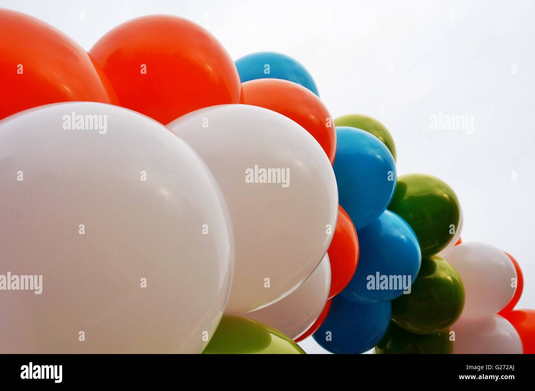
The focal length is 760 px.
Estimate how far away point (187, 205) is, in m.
0.935
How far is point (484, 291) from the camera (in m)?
2.369
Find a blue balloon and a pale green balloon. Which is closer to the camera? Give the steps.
Blue balloon: pixel (363, 175), depth ≈ 175.7 cm
Pale green balloon: pixel (249, 339), depth ≈ 114.7 cm
Comparison: 114.7 < 175.7
Closer: pale green balloon
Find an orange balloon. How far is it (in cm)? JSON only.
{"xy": [166, 67], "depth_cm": 122.6}
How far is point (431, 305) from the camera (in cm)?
216.6
